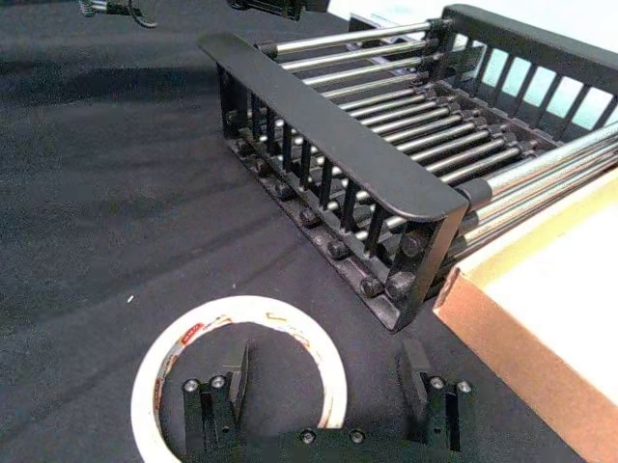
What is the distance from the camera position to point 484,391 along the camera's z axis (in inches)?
7.14

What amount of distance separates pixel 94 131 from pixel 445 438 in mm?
345

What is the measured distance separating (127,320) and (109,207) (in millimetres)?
98

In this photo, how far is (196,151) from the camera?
31.5 cm

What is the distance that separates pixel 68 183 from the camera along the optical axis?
274 millimetres

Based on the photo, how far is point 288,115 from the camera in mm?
186

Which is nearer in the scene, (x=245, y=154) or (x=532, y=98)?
(x=245, y=154)

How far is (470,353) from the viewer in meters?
0.195

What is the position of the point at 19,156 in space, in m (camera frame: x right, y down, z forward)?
(-0.228, -0.063, 0.294)

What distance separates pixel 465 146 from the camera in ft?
1.081

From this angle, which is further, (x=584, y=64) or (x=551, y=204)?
(x=584, y=64)

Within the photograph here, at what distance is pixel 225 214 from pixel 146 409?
0.450 ft

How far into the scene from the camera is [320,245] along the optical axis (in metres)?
0.239

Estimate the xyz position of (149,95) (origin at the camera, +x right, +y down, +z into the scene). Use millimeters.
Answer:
(-164, -143, 382)

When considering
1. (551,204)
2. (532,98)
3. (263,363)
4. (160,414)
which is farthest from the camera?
(532,98)

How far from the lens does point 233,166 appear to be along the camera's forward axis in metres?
0.303

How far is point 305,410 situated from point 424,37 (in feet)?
1.153

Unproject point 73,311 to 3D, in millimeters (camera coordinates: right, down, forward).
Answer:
(-125, 39, 199)

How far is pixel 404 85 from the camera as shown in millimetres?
400

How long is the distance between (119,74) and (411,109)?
31.6 centimetres

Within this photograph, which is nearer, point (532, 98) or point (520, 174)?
point (520, 174)

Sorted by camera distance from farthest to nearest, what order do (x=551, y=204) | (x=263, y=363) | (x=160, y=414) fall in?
1. (x=551, y=204)
2. (x=263, y=363)
3. (x=160, y=414)

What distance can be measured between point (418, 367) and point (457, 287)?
4.6 cm
